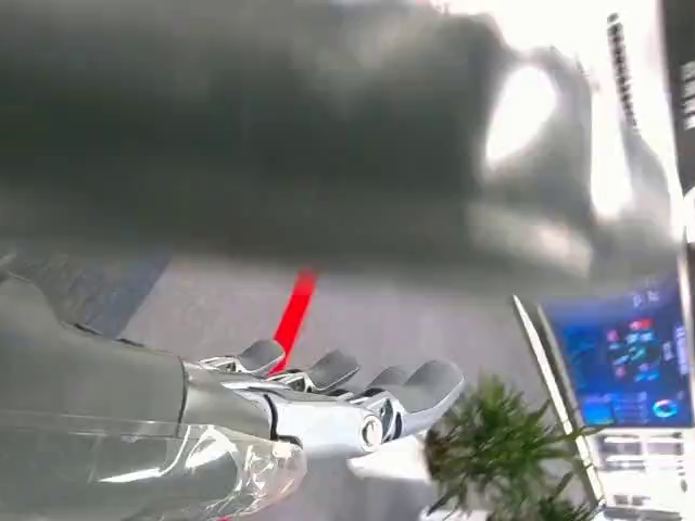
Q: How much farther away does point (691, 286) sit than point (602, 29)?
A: 1.37 m
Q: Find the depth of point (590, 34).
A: 4.33 m
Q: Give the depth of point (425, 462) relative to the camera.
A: 2.19 m
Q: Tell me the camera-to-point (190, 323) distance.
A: 1.68 m
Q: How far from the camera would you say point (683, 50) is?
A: 4.22 m
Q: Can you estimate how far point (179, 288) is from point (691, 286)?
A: 6.10 m
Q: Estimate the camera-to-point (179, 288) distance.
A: 1.67 m
